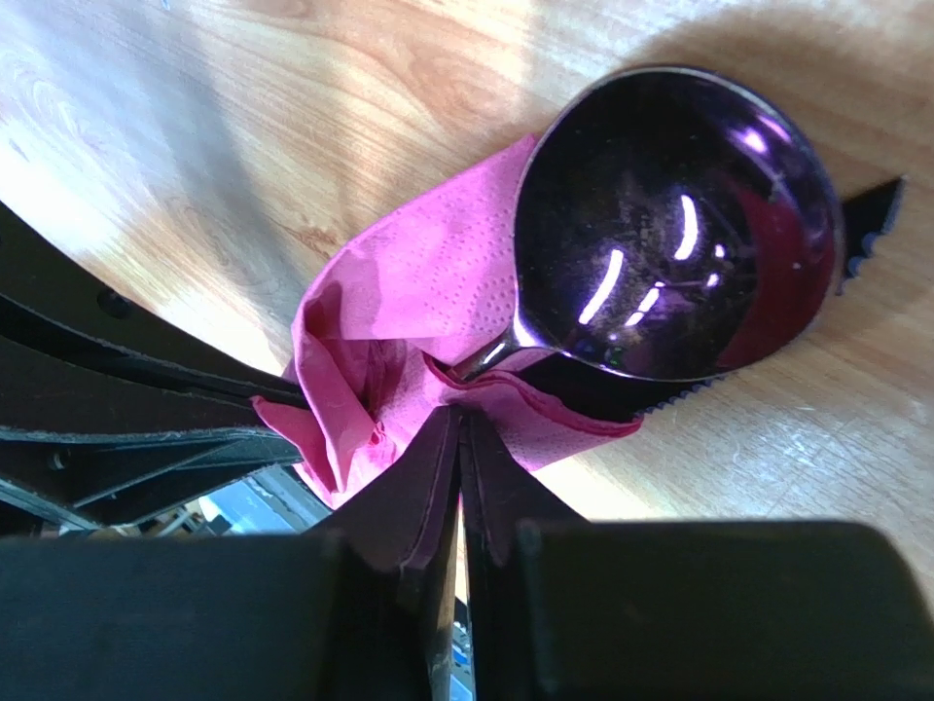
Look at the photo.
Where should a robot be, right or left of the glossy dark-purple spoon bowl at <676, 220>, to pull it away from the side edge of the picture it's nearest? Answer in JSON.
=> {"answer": "left"}
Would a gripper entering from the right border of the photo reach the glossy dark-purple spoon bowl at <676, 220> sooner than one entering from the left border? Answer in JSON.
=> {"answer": "yes"}
